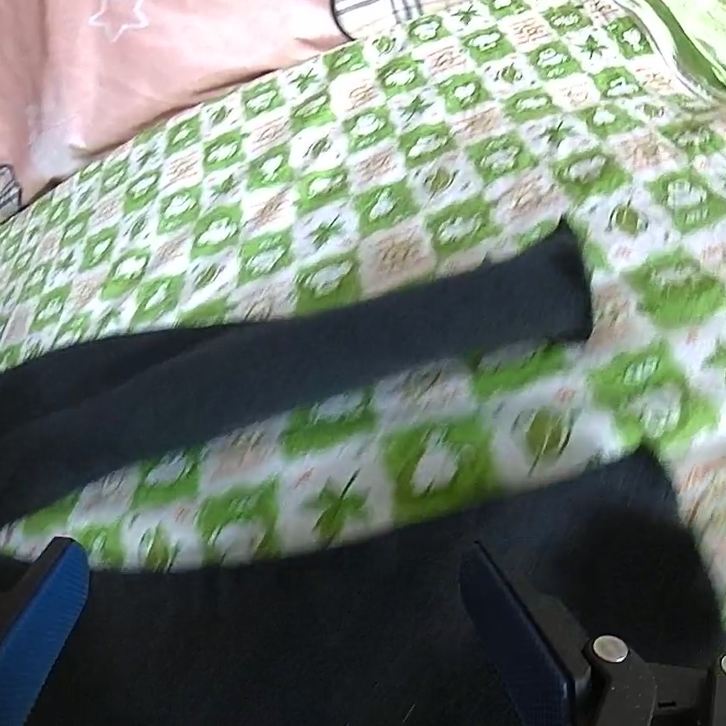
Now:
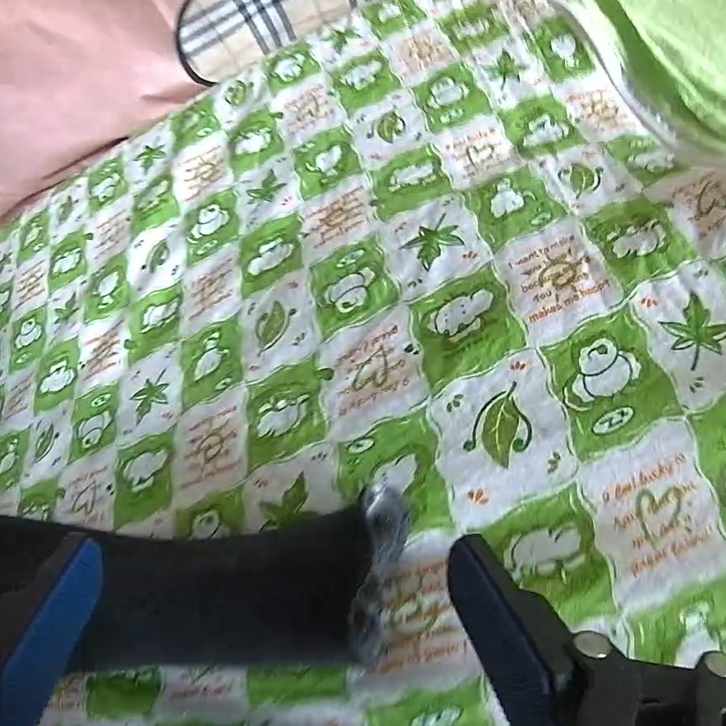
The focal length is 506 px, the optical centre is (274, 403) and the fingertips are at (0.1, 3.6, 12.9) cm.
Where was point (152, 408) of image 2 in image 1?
[329, 239]
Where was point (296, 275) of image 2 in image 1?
[453, 153]
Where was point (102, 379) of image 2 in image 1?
[269, 227]
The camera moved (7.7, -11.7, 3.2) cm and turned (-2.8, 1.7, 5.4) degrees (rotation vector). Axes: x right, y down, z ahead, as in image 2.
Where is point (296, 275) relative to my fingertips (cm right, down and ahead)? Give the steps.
In image 1: (453, 153)
Lens distortion: too large to triangulate
Estimated depth ≈ 23.6 cm
Right of the camera = (x - centre x) × depth / focal length = (296 - 274) × 23.6 / 506 = 1.0 cm
Down from the camera = (y - centre y) × depth / focal length = (275 - 403) × 23.6 / 506 = -6.0 cm
Offset = (right, down, depth) - fingertips = (1.0, -6.0, 23.6) - (0.1, 3.6, 12.9) = (0.9, -9.6, 10.7) cm
Between the fingers? no
